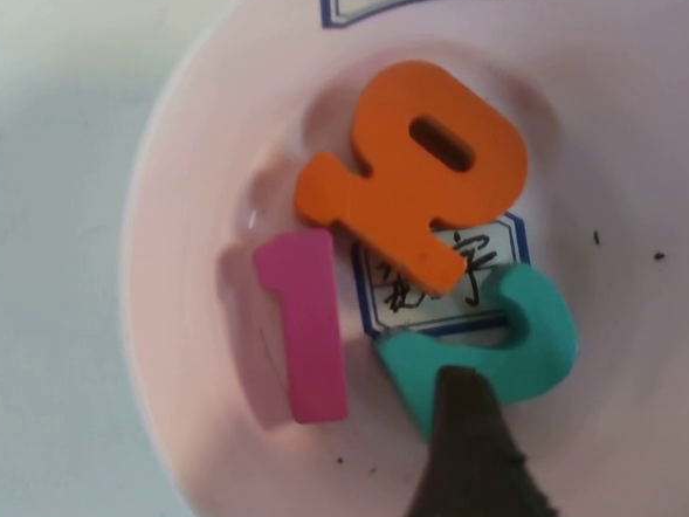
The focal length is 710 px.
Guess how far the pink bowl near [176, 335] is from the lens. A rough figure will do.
11 centimetres
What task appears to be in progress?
Colourful number-shaped pieces appear to be in the process of being picked from or placed into a shallow round dish.
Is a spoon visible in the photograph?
No, there is no spoon.
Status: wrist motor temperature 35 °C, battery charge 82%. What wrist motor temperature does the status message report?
35 °C
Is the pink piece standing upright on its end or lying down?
The pink piece is lying down.
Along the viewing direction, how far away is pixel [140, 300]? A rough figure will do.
10 centimetres
